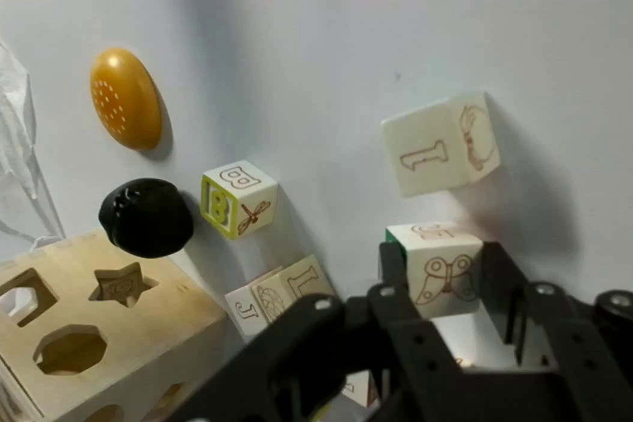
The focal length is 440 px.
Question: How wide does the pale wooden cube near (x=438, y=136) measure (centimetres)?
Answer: I'd say 4.0 centimetres.

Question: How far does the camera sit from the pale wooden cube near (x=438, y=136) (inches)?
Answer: The camera is 6.0 inches from the pale wooden cube near (x=438, y=136).

